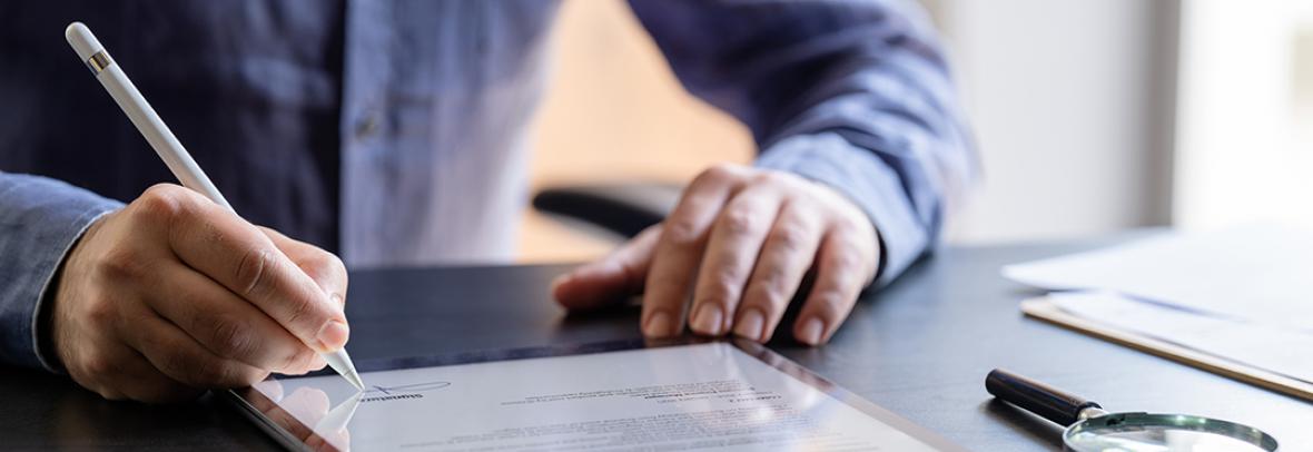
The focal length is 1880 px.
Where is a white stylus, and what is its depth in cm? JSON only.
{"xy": [165, 144], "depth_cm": 67.3}
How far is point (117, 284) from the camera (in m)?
0.655
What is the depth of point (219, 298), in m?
0.648
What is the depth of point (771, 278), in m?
0.795
